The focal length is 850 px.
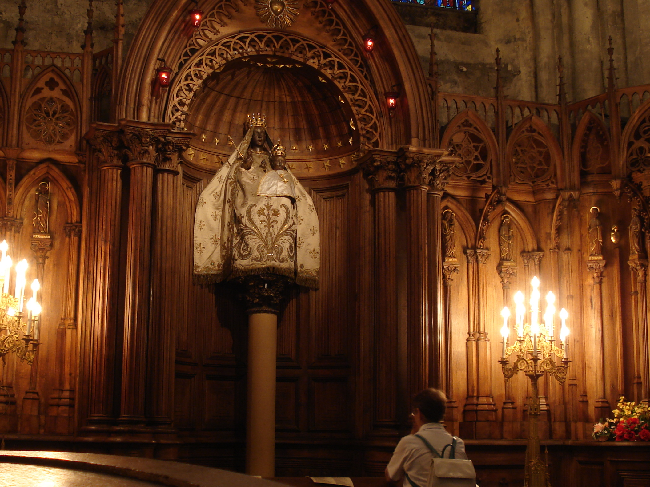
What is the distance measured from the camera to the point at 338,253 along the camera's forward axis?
9.13m

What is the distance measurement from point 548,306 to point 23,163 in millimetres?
5140

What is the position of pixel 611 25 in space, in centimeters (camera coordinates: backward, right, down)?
(-1104, 361, -275)

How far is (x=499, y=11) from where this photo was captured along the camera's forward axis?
1145 cm

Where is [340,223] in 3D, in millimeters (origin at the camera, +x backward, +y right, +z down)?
(-9200, 162, -219)

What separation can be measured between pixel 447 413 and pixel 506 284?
1.60 meters

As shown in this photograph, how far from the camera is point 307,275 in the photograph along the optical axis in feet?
29.4

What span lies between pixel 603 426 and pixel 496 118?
11.2 ft

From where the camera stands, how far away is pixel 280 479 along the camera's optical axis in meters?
5.64

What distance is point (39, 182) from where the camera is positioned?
325 inches

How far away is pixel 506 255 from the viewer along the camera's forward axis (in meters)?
9.31

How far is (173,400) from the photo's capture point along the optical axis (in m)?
7.83

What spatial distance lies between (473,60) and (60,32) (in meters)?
5.18

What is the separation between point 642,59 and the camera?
10859 mm

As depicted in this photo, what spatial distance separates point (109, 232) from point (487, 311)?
407 centimetres

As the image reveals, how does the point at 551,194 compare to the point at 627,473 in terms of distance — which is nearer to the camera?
the point at 627,473

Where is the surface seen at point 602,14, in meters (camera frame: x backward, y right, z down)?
(-11.07, 3.50, -2.89)

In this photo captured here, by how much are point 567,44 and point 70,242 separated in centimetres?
665

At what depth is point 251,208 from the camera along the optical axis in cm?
859
